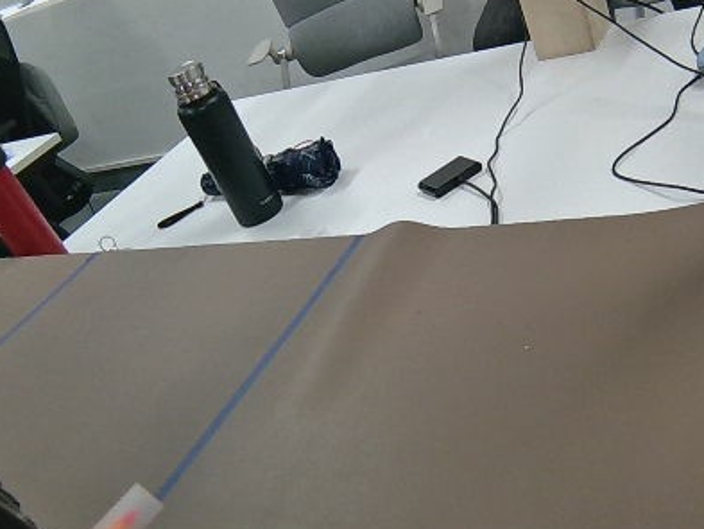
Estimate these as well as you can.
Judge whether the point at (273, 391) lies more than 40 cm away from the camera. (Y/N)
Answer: Y
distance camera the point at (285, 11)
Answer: Roughly 266.9 cm from the viewpoint.
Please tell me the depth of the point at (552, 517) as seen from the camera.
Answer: Looks like 43.5 cm.
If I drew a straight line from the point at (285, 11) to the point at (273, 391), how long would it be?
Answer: It comes to 221.8 cm.
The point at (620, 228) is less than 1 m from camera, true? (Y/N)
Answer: Y
